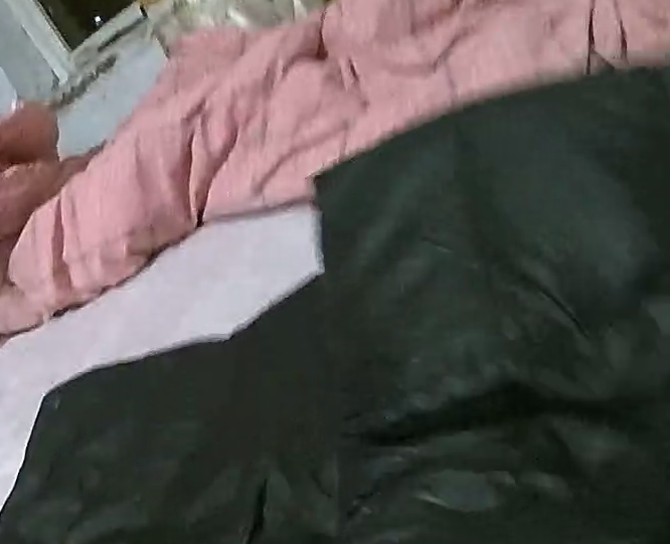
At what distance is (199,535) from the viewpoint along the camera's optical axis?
21.0 cm

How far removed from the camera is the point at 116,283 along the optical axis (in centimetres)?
74.8

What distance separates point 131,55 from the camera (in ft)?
4.733

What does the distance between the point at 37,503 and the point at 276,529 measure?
0.161 m

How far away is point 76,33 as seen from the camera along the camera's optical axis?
5.415ft

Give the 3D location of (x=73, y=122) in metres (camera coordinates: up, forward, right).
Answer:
(0.451, 1.582, -0.709)

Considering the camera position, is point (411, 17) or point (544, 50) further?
point (411, 17)

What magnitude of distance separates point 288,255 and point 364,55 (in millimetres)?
289

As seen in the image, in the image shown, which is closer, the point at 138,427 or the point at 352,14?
the point at 138,427

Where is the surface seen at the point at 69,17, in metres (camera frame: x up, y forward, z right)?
(0.808, 1.625, -0.770)

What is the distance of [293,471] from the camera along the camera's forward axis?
235mm

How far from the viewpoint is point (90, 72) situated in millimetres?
1508

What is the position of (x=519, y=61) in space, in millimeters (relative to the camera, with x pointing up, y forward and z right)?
(181, 477, 146)

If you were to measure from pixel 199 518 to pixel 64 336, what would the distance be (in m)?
0.557

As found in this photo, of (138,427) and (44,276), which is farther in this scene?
(44,276)

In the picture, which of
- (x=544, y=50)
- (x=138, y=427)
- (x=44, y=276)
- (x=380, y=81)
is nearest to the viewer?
(x=138, y=427)

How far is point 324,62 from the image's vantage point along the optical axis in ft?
2.252

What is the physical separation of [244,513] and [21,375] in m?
0.572

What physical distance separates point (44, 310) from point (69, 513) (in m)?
0.594

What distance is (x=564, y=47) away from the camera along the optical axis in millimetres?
470

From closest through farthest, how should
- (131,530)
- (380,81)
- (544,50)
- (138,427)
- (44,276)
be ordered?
(131,530), (138,427), (544,50), (380,81), (44,276)

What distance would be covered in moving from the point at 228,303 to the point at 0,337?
0.551 m

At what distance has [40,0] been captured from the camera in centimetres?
161.1
